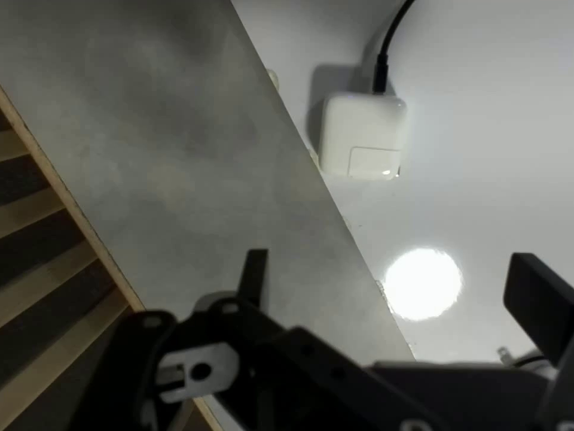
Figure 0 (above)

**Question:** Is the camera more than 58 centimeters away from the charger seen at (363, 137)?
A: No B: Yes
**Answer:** A

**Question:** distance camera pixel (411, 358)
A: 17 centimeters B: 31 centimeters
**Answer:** B

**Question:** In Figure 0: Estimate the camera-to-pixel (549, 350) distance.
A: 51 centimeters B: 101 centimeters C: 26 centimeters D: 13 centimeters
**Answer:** D

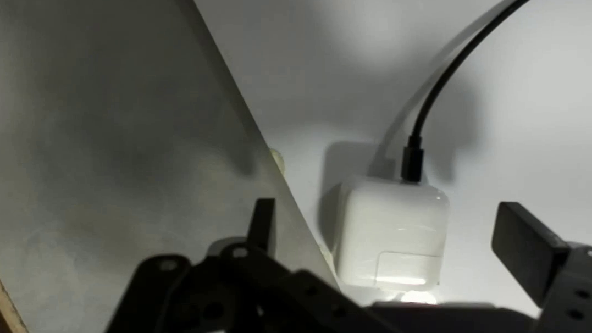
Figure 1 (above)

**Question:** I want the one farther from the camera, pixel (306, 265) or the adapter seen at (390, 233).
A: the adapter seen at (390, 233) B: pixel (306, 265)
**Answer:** B

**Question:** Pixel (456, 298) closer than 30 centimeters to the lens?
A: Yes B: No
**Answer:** A

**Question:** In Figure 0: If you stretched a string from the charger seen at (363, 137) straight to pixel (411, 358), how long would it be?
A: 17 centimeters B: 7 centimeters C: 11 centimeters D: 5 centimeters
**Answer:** A

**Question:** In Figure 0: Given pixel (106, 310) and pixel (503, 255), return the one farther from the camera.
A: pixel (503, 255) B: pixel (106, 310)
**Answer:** B

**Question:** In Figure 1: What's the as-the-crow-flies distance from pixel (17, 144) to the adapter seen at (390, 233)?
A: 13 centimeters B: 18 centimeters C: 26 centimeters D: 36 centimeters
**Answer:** B

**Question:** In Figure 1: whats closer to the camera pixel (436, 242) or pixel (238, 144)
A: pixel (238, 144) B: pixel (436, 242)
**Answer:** B

